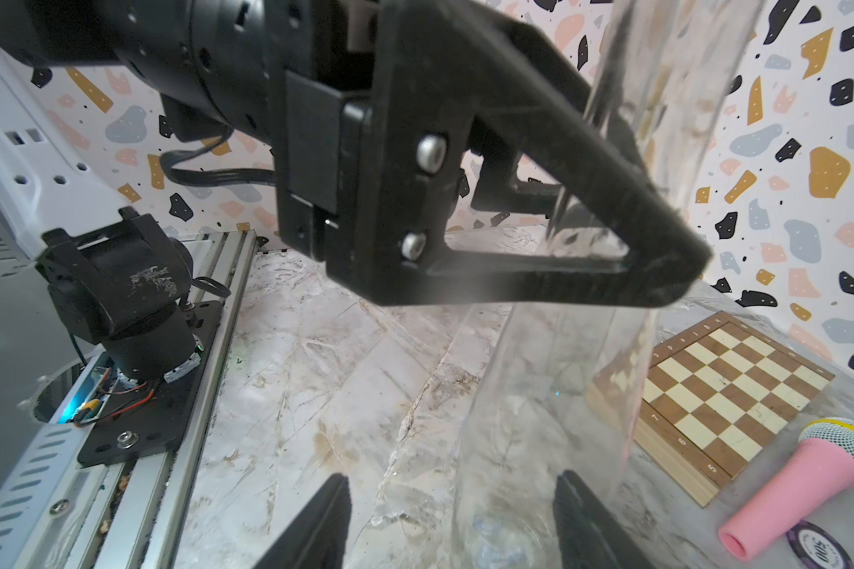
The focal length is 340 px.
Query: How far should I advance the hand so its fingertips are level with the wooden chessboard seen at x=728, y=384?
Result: 8.3in.
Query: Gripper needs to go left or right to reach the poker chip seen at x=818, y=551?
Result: Right.
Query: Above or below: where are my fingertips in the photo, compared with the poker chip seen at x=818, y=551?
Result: Above.
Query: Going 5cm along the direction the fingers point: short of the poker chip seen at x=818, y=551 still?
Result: Yes.
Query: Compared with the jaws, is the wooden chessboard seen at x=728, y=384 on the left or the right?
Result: Right.
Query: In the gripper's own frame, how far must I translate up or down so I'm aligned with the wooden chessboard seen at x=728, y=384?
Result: Down: 5.5in.
